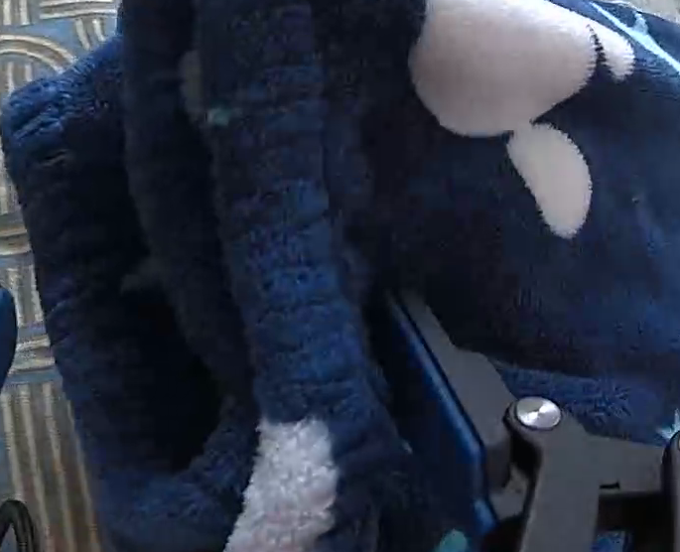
how far away is the spot at (651,498) from the spot at (60,48)
Give it in centimeters. Reply in plain English.
roughly 21.7 cm
How far does the spot at (359,361) lie from the point of view of this shot, in centimeters? Reply in plain English.
Around 10.9 cm.
Depth check: is the spot at (58,546) in front of the spot at (246,156) from the camera's point of view? Yes or no?
no
